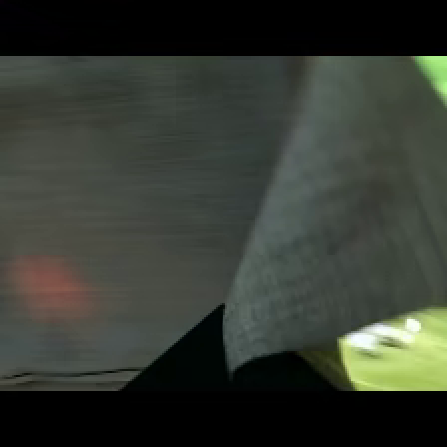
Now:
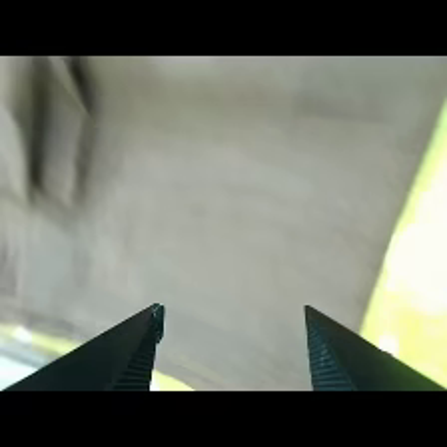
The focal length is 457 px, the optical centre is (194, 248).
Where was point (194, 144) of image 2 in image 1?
out of view
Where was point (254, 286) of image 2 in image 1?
out of view
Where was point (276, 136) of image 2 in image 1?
out of view
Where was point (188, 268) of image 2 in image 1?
out of view
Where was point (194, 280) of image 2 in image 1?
out of view
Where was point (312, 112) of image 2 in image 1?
out of view
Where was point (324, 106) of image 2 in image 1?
out of view
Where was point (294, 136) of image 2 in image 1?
out of view
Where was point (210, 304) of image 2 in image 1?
out of view
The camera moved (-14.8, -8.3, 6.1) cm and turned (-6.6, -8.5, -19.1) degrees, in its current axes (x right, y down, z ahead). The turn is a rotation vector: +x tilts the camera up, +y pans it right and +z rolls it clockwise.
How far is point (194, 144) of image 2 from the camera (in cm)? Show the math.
Match in image 1: out of view, so can't triangulate
Depth ≈ 27.8 cm
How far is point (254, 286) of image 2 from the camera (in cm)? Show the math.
Match in image 1: out of view, so can't triangulate
Depth ≈ 29.7 cm
